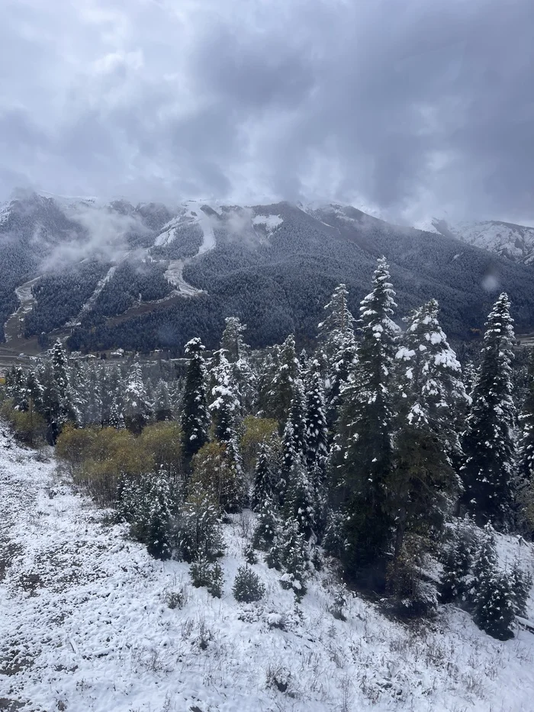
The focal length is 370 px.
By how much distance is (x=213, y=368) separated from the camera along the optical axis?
32.2 m

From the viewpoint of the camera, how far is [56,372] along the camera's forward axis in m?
52.3

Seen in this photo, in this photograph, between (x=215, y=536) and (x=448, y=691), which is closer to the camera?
(x=448, y=691)

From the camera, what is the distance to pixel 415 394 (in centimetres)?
1766

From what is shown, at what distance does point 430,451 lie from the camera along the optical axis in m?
17.8

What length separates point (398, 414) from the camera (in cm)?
1825

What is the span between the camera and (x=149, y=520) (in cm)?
1847

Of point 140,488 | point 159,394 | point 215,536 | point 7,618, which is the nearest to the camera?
point 7,618

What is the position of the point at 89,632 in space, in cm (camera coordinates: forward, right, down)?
(1316, -626, 975)

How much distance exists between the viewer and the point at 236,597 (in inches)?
624

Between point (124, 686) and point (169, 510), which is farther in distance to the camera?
point (169, 510)

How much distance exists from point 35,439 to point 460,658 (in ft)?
166

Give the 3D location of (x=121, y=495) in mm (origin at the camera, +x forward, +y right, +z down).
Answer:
(24297, -9480, 9107)

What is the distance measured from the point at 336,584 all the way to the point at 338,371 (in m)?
17.9

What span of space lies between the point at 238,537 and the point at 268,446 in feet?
25.5

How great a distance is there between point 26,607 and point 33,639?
212cm

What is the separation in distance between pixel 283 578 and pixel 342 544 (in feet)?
15.8

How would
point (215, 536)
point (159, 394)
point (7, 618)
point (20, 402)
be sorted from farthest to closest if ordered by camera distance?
1. point (159, 394)
2. point (20, 402)
3. point (215, 536)
4. point (7, 618)

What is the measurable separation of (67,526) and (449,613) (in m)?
20.9

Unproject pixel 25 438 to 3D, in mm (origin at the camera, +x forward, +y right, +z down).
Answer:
(47156, -30569, 10431)

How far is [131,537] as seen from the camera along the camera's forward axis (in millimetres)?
19625

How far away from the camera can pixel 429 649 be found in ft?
49.1

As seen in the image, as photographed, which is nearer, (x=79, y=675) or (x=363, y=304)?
(x=79, y=675)
